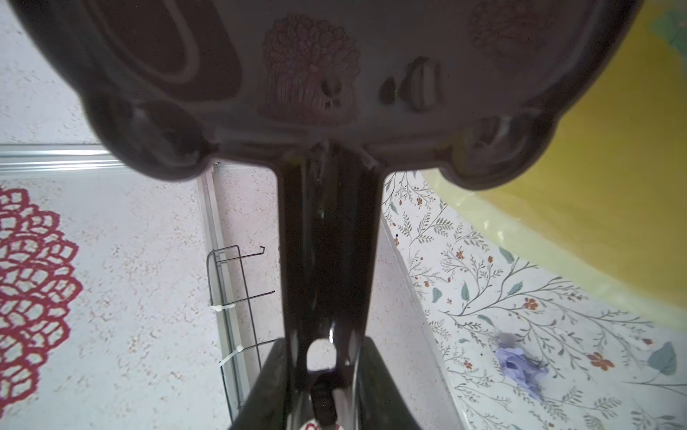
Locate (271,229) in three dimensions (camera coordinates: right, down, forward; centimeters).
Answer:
(-11.0, 3.0, 51.1)

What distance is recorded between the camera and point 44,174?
39.5 centimetres

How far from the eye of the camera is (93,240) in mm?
386

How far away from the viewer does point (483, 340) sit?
390 millimetres

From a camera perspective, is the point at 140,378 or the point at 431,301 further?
the point at 431,301

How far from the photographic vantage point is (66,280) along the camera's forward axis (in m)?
0.355

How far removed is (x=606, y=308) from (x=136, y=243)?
25.37 inches

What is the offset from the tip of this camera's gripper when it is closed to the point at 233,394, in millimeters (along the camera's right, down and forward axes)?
(-131, 198, 261)

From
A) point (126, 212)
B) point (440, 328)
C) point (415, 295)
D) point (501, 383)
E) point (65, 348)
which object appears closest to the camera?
point (65, 348)

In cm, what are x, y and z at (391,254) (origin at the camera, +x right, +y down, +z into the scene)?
(15.7, 8.8, 56.0)

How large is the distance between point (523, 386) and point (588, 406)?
60mm

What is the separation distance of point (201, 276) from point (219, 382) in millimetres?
159

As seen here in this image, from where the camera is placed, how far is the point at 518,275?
0.334m

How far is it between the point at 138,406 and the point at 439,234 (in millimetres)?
525

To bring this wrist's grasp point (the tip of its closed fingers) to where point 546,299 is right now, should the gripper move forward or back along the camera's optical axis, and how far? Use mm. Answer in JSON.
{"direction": "forward", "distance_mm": 217}

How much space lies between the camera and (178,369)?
1.196 feet

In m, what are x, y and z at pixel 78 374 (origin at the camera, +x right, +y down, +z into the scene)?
(-0.330, 0.204, 0.324)

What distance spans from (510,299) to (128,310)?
571 mm

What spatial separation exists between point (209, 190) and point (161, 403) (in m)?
0.319

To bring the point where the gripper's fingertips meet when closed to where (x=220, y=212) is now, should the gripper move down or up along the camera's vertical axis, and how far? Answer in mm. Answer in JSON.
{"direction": "up", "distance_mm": 54}

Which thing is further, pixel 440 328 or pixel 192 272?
pixel 440 328

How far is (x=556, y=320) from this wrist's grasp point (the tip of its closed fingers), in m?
0.371

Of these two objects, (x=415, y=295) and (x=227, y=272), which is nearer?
(x=227, y=272)

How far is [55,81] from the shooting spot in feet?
1.029

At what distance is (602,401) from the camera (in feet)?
0.912

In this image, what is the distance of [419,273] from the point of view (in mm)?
493

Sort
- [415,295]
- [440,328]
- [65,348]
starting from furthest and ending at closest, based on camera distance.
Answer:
[415,295] → [440,328] → [65,348]
